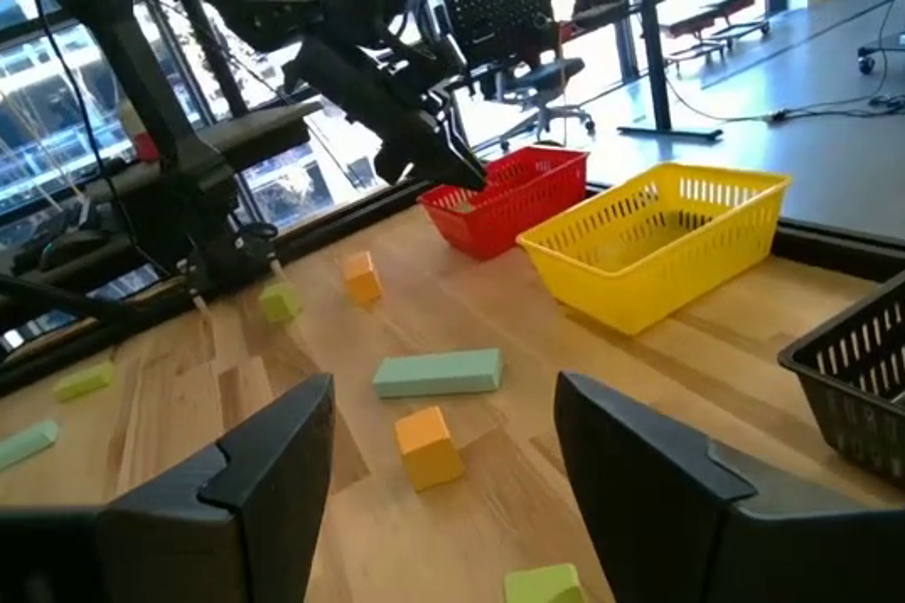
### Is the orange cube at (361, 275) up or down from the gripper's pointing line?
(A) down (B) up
A

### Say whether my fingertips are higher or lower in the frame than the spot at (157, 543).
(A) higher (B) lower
A

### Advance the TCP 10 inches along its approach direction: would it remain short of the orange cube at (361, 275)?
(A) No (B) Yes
B

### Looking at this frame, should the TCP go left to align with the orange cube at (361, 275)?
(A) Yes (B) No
A

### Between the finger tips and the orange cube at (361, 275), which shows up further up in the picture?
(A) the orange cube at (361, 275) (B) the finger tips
A

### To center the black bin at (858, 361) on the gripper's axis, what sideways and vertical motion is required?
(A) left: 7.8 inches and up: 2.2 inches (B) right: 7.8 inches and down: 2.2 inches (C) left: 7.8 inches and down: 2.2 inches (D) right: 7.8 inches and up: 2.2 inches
B

